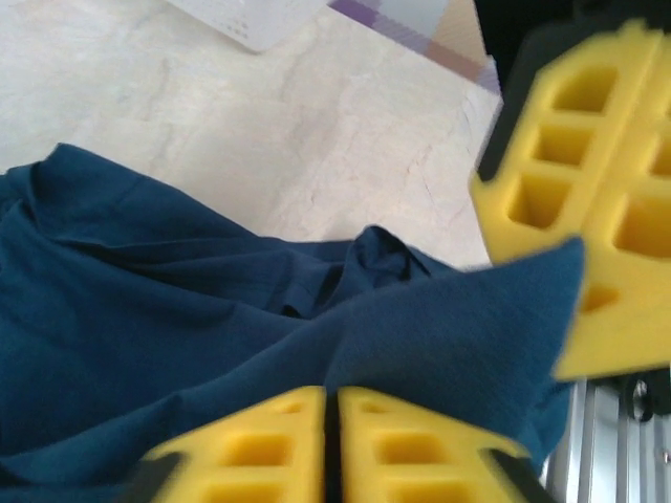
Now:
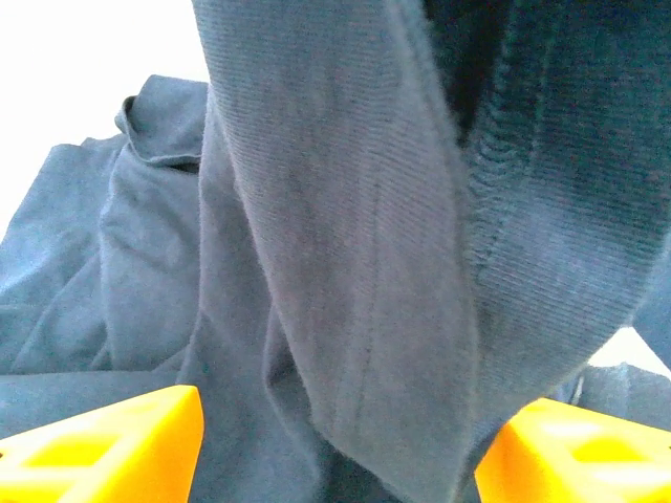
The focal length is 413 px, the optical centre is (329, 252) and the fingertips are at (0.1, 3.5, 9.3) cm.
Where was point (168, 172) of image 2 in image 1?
[73, 252]
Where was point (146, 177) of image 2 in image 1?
[42, 248]
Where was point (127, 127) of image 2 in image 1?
[29, 191]
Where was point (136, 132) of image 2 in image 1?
[38, 201]
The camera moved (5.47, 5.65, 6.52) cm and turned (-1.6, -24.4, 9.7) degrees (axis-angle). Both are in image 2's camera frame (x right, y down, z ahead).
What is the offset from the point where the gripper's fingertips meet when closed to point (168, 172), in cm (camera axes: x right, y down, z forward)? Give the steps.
Match in image 1: (73, 252)
Lens distortion: small
Corrected for the turn = (73, 252) rotated by (1.6, 24.4, -9.7) degrees = (277, 264)
Shift in x = 277 − 168 = 109 px
Pixels from centre = 277 − 329 = -52 px
Depth = (focal length × move right − pixels from centre × move ahead) ÷ shift = (413 × 5.47 − (-52) × 6.52) ÷ 109 = (2259.11 − (-339.04)) ÷ 109 = 2598.15 ÷ 109 = 23.8 cm
Right of the camera = (x − centre x) × depth ÷ focal length = (168 − 329) × 23.8 ÷ 413 = -9.3 cm
Down from the camera = (y − centre y) × depth ÷ focal length = (172 − 252) × 23.8 ÷ 413 = -4.6 cm
From the fingertips = (right, down, depth) − fingertips = (-9.3, -4.6, 23.8) − (0.1, 3.5, 9.3) = (-9.4, -8.1, 14.5) cm
Between the fingers? no
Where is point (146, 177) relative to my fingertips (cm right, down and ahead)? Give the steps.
Match in image 1: (42, 248)
Lens distortion: small
Corrected for the turn = (42, 248) rotated by (1.6, 24.4, -9.7) degrees = (254, 265)
Shift in x = 254 − 146 = 108 px
Pixels from centre = 254 − 329 = -75 px
Depth = (focal length × move right − pixels from centre × move ahead) ÷ shift = (413 × 5.47 − (-75) × 6.52) ÷ 108 = (2259.11 − (-489)) ÷ 108 = 2748.11 ÷ 108 = 25.4 cm
Right of the camera = (x − centre x) × depth ÷ focal length = (146 − 329) × 25.4 ÷ 413 = -11.3 cm
Down from the camera = (y − centre y) × depth ÷ focal length = (177 − 252) × 25.4 ÷ 413 = -4.6 cm
From the fingertips = (right, down, depth) − fingertips = (-11.3, -4.6, 25.4) − (0.1, 3.5, 9.3) = (-11.4, -8.1, 16.1) cm
Between the fingers? no
